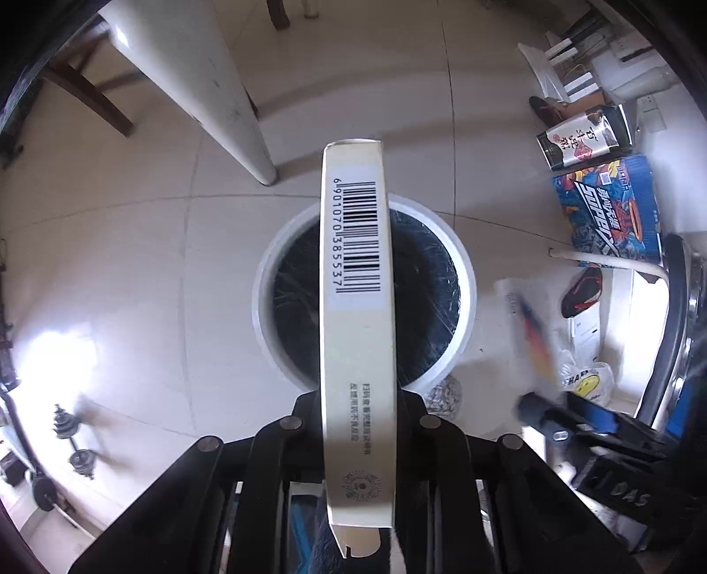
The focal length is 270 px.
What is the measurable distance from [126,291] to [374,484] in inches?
25.62

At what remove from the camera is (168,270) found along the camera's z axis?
463 mm

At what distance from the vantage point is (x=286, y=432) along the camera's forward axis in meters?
0.085

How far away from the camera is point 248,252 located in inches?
18.73

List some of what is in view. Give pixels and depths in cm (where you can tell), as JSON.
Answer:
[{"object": "white table leg", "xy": [212, 88], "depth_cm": 14.0}, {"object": "plastic bag", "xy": [588, 380]}, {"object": "dark can", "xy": [579, 141]}, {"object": "cream medicine box", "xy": [357, 309], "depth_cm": 8.6}, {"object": "blue printed carton", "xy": [606, 208]}, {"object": "round white trash bin", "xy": [464, 283], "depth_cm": 27.2}]

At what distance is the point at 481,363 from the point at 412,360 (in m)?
0.331

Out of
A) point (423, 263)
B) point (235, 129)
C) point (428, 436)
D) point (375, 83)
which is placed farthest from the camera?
point (375, 83)

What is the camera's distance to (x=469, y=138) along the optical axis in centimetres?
48.6

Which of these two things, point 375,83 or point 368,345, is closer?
point 368,345

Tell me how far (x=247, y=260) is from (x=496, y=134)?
62.3cm

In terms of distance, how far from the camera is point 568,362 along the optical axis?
544 millimetres

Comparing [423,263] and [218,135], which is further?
[423,263]

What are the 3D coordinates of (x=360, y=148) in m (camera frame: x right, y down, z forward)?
(0.002, -0.061, 0.096)

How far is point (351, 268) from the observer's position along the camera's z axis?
87 millimetres

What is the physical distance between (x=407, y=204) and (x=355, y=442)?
230 mm

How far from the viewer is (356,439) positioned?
82mm

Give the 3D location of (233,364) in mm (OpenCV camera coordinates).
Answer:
(-243, 124, 501)

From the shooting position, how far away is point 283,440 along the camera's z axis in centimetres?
8.0
